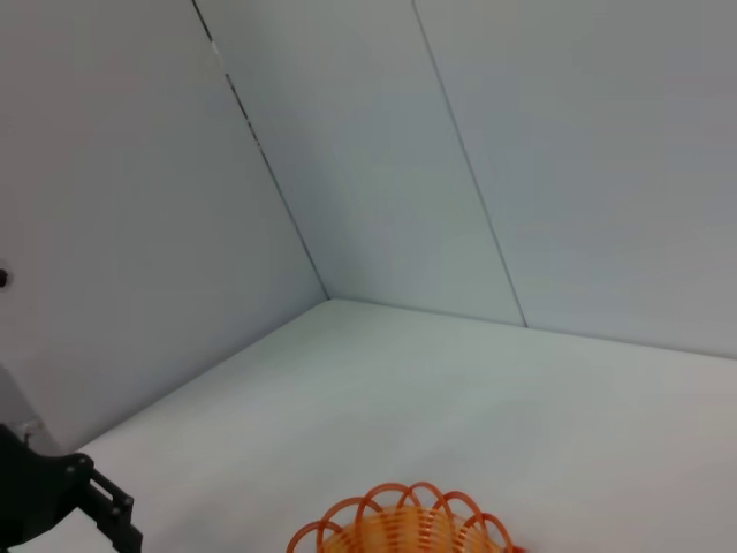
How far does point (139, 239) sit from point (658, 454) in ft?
2.15

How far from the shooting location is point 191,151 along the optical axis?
903mm

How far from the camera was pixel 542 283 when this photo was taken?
631mm

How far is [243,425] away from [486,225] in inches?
12.64

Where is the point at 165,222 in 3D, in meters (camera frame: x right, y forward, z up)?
(-0.267, 0.889, 0.071)

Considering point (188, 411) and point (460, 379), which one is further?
point (188, 411)

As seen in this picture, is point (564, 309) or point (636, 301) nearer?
point (636, 301)

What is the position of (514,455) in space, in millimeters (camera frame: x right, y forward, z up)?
(99, 503, -127)

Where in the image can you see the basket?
(403, 523)

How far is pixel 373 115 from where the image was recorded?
0.71 metres

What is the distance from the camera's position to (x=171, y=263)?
2.934 ft

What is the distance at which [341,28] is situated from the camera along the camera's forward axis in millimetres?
690

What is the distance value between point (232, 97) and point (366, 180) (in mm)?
267

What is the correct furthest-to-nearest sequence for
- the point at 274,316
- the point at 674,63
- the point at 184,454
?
the point at 274,316
the point at 184,454
the point at 674,63

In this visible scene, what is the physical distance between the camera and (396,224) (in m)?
0.78

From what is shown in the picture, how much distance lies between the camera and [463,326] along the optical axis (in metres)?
0.74

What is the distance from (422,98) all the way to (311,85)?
18.7cm

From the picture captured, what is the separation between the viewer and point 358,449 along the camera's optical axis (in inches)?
23.25
